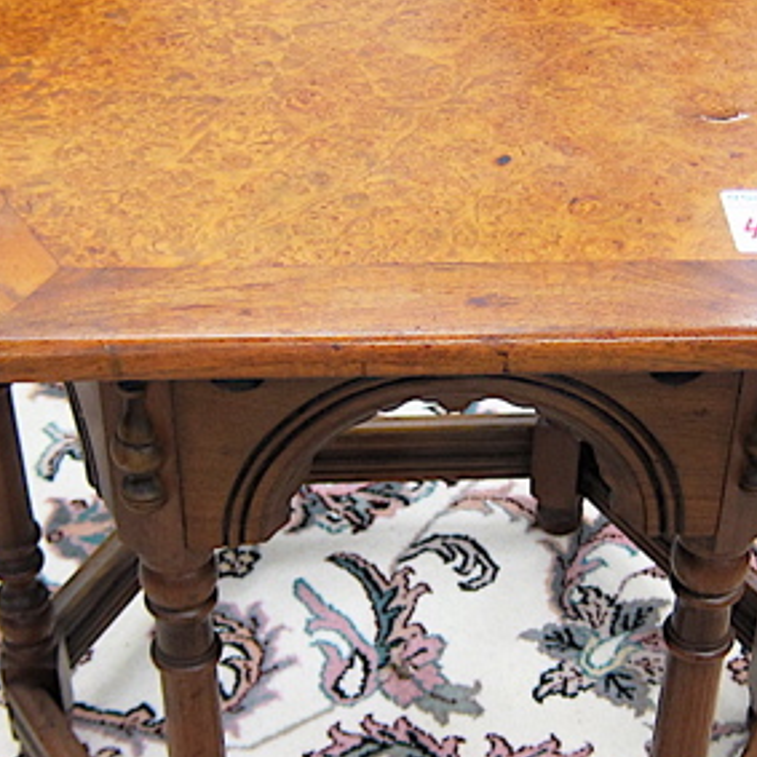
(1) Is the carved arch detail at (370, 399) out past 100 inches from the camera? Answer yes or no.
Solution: No.
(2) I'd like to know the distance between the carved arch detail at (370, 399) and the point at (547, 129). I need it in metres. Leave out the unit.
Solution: 0.208
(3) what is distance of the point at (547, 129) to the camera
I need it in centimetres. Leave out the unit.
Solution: 158.9
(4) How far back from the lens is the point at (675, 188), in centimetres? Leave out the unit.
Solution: 154.5
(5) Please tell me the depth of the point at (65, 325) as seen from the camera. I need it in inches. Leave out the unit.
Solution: 56.4
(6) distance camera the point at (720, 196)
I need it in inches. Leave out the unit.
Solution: 60.6
